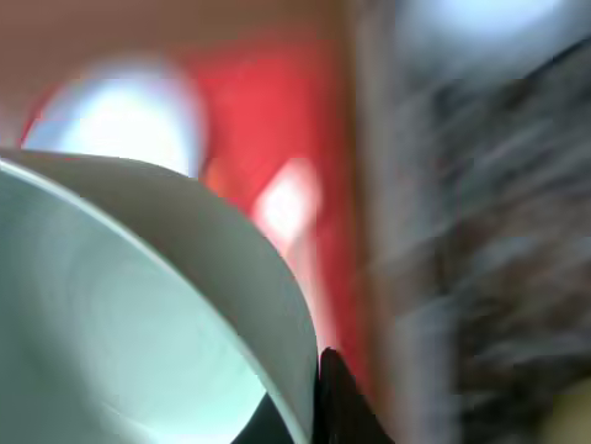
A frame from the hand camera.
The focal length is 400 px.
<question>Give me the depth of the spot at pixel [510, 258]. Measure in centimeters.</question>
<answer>about 26.5 cm</answer>
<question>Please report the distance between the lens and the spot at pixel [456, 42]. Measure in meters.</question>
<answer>about 0.305 m</answer>
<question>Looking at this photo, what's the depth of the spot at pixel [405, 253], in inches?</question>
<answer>about 11.2 in</answer>
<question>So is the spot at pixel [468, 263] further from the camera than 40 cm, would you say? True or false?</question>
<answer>false</answer>
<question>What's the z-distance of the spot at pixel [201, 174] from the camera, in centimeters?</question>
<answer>about 34.0 cm</answer>
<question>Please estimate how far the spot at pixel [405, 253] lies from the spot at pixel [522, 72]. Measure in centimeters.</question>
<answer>about 15.9 cm</answer>
